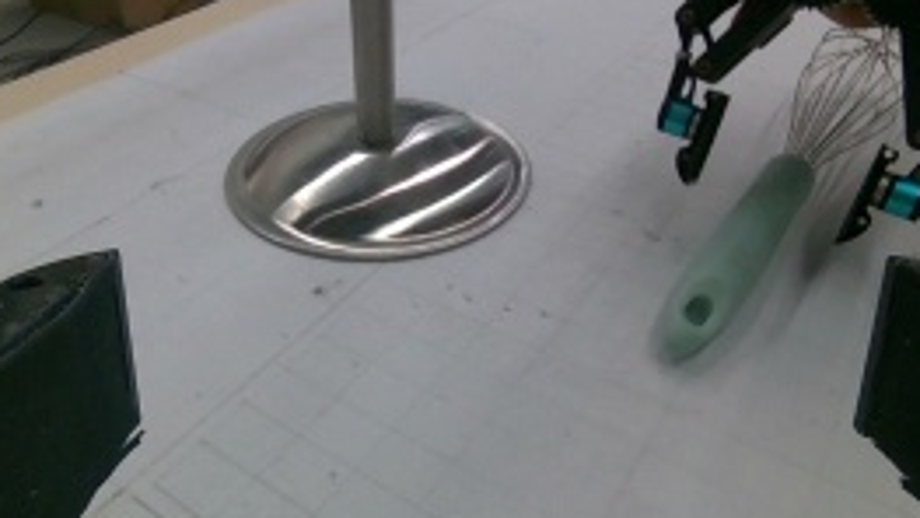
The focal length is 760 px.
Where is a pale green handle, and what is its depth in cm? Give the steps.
Location: (715, 285)
Opposite edges: (712, 239), (759, 275)
Size in pixels = √((759 - 712)² + (275 - 239)²) = 59 px
True size ≈ 2.1 cm
Depth = focal length · true size / size in pixels = 760 · 2.1 / 59 = 27.1 cm
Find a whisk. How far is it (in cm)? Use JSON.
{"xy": [844, 110], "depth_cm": 42.8}
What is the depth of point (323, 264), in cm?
31.5
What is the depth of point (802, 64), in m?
0.480
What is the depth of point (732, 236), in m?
0.291
